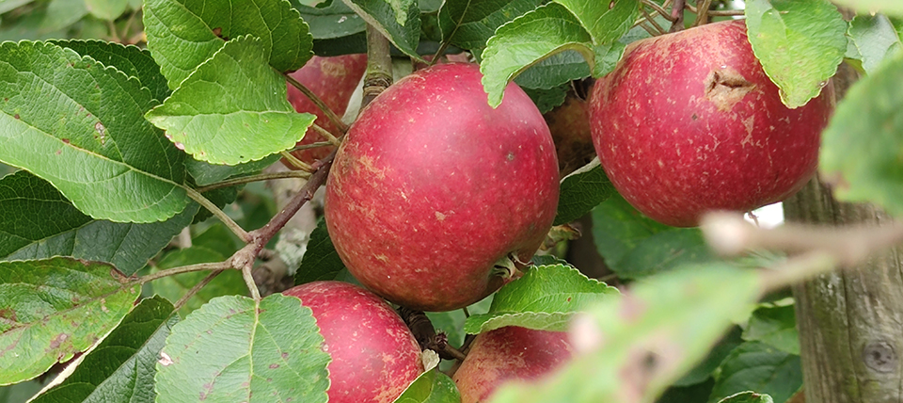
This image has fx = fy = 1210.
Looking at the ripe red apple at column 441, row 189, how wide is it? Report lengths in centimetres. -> 7.3 centimetres
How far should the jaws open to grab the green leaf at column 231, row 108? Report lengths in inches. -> 1.4 inches
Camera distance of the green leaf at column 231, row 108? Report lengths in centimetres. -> 35.1 centimetres
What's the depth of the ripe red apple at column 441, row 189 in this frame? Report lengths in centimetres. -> 35.0 centimetres
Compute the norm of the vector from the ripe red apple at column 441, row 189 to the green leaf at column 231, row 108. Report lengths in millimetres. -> 65 millimetres
